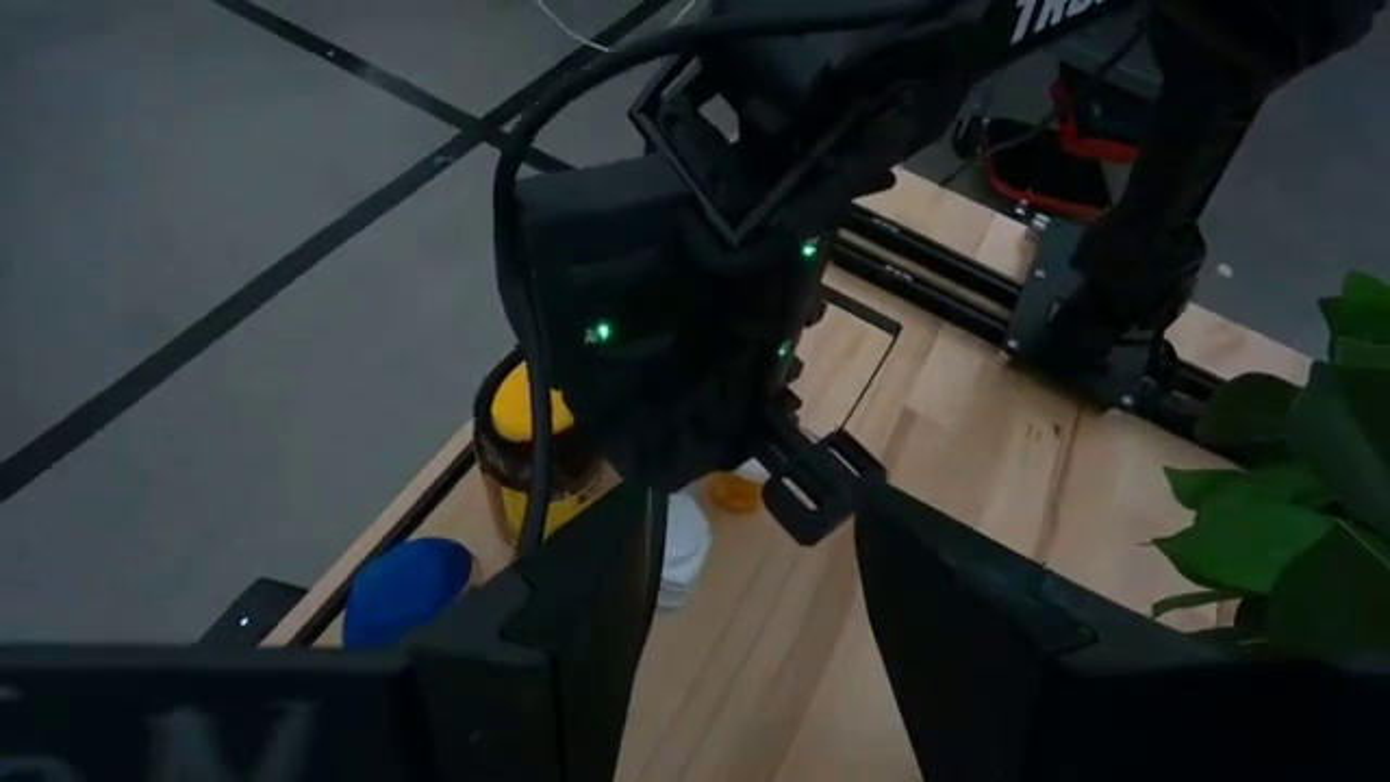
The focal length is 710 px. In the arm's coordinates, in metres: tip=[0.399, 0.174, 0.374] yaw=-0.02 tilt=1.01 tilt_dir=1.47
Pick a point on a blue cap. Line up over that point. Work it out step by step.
Blue cap: at (413, 578)
Where the gripper would land: below the image
Offset right in the image ≈ -0.120 m
Offset up in the image ≈ 0.085 m
Image right, in the arm's axes = (cos(yaw), sin(yaw)) = (cos(-0.02), sin(-0.02)) = (1.000, -0.020)
Image up, in the arm's axes = (-sin(yaw), cos(yaw)) = (0.020, 1.000)
Move = offset right × image right + offset up × image up = -0.120 × (1.000, -0.020) + 0.085 × (0.020, 1.000) = (-0.118, 0.087) m
Target = tip + move = (0.399, 0.174) + (-0.118, 0.087) = (0.281, 0.261) m
Distance to move = √((-0.118)² + 0.087²) = 0.147 m
Lined up before the move (within 0.02 m)? 0.147 ≥ 0.02, so no
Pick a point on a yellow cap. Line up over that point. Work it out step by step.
Yellow cap: at (504, 405)
Where the gripper would land: below the image
Offset right in the image ≈ -0.084 m
Offset up in the image ≈ 0.159 m
Image right, in the arm's axes = (cos(yaw), sin(yaw)) = (cos(-0.02), sin(-0.02)) = (1.000, -0.020)
Image up, in the arm's axes = (-sin(yaw), cos(yaw)) = (0.020, 1.000)
Move = offset right × image right + offset up × image up = -0.084 × (1.000, -0.020) + 0.159 × (0.020, 1.000) = (-0.081, 0.161) m
Target = tip + move = (0.399, 0.174) + (-0.081, 0.161) = (0.318, 0.335) m
Distance to move = √((-0.081)² + 0.161²) = 0.180 m
Lined up before the move (within 0.02 m)? 0.180 ≥ 0.02, so no
